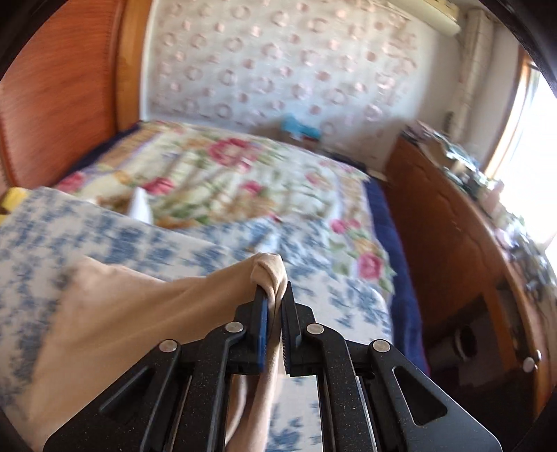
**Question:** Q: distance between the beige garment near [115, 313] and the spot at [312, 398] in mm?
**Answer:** 192 mm

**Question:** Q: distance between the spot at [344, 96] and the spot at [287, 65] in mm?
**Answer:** 522 mm

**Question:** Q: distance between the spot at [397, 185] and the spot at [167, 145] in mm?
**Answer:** 1680 mm

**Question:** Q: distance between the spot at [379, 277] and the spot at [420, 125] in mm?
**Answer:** 1463 mm

